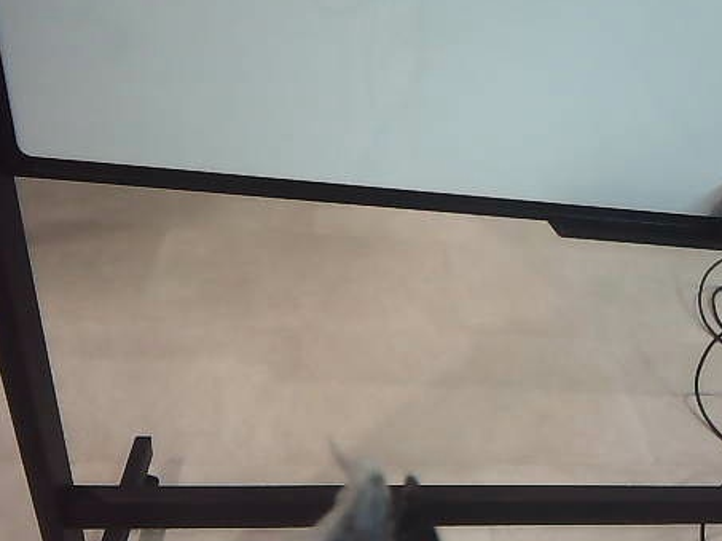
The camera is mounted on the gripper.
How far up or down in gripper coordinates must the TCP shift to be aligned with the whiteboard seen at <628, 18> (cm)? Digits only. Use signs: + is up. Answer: -4.0
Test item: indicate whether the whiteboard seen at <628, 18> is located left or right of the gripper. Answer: right
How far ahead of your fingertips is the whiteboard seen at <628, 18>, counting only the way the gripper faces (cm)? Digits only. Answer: 41.6
